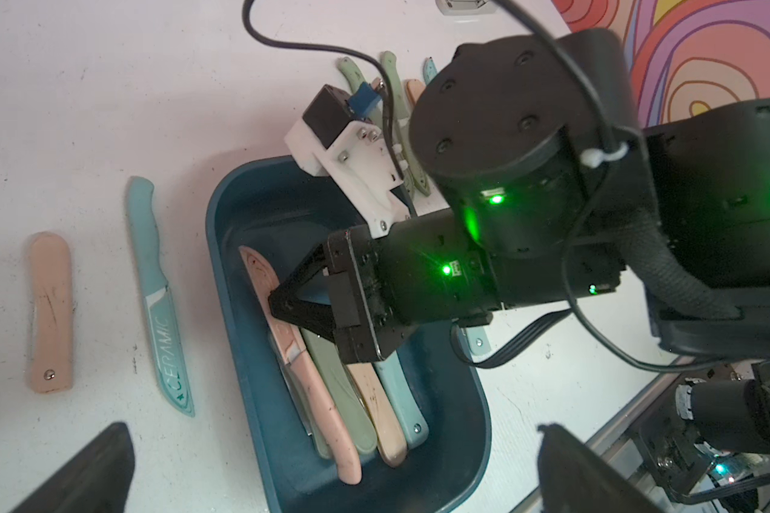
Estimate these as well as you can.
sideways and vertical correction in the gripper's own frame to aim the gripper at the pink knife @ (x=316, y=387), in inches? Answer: 0.4 in left; 5.7 in down
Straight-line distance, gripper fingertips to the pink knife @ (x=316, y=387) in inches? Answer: 8.0 in
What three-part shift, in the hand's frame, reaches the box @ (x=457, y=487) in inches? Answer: 3.3 in right; 7.1 in down; 3.9 in forward
